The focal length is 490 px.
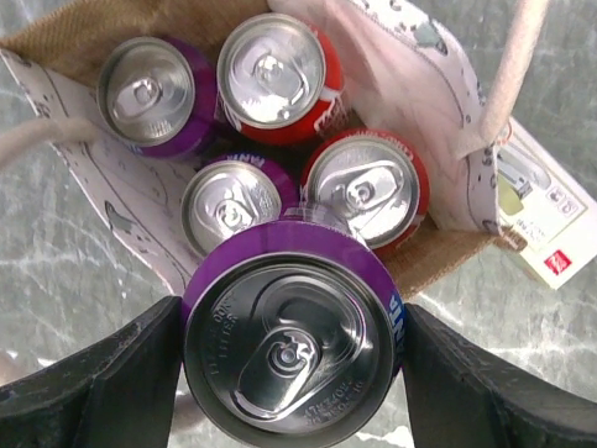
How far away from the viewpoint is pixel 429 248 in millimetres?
229

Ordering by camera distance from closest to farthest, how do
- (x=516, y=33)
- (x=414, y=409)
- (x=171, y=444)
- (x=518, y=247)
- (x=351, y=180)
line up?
1. (x=414, y=409)
2. (x=516, y=33)
3. (x=518, y=247)
4. (x=351, y=180)
5. (x=171, y=444)

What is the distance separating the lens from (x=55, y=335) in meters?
0.39

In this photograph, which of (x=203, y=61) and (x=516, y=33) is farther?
(x=203, y=61)

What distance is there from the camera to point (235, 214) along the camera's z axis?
0.25m

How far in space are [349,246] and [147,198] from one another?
6.17 inches

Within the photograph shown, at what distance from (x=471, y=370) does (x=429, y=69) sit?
159 mm

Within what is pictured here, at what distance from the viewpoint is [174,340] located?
0.423ft

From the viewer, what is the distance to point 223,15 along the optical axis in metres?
0.29

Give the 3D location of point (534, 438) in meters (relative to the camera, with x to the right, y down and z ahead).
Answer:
(0.032, 0.030, 0.065)

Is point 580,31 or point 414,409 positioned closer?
point 414,409

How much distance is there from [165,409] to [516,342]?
286 mm

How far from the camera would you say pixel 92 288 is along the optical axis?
0.39 m

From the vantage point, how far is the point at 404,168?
0.757ft

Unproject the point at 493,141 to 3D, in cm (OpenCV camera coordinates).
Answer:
(7.5, -3.2, 18.7)

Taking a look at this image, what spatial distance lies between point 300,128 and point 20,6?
0.29m

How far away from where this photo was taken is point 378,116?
294 mm

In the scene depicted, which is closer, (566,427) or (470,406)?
(566,427)

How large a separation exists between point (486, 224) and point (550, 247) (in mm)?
124

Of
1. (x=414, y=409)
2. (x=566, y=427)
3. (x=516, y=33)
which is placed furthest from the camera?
(x=516, y=33)

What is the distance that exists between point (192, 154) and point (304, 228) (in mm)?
164

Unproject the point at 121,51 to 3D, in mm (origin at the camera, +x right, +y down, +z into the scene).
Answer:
(-90, -87, 249)

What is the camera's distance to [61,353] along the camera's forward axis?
393 millimetres
